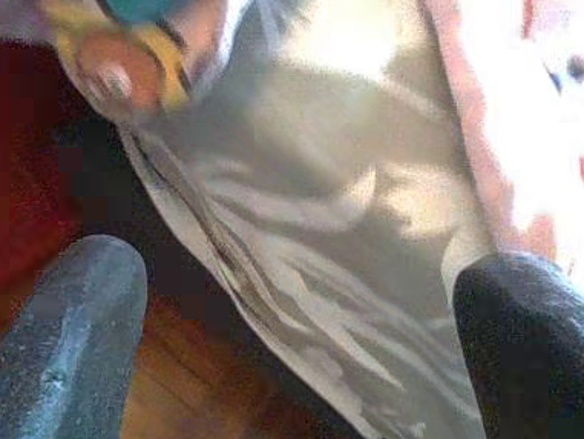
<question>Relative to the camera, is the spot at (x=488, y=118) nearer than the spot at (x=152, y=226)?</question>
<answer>Yes</answer>
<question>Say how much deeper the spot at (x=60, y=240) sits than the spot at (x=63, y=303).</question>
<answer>52 centimetres</answer>
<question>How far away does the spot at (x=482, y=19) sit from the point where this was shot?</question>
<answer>26 centimetres</answer>
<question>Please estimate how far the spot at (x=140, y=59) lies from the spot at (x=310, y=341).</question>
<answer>21 centimetres</answer>
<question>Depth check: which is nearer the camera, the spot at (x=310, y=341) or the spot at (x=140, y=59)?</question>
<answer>The spot at (x=140, y=59)</answer>
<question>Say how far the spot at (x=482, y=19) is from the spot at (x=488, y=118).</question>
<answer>4 centimetres</answer>
